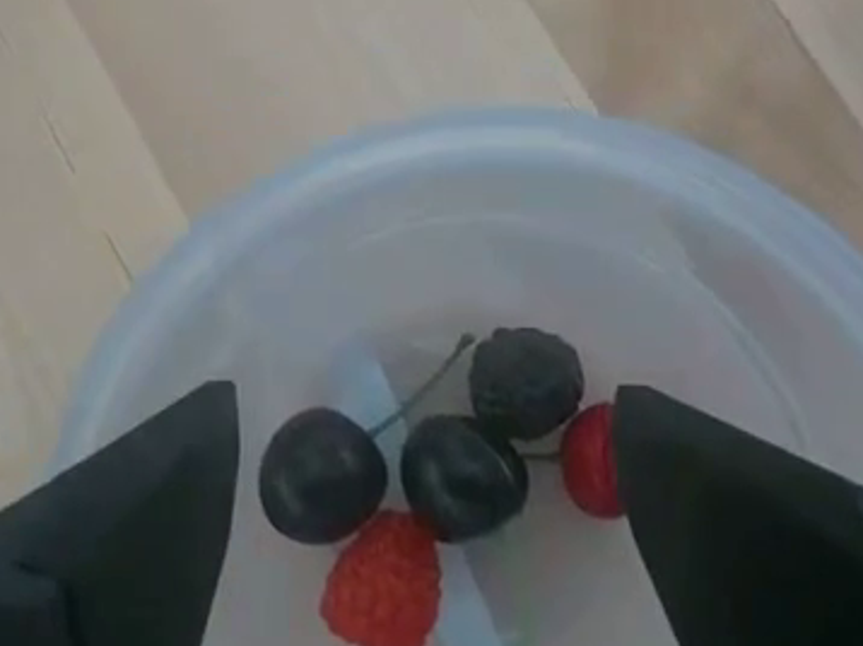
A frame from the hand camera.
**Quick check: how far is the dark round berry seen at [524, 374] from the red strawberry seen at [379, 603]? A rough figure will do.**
approx. 52 millimetres

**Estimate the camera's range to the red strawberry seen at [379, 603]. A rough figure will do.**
approx. 147 millimetres

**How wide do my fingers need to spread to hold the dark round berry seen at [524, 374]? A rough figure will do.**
approx. 22 millimetres

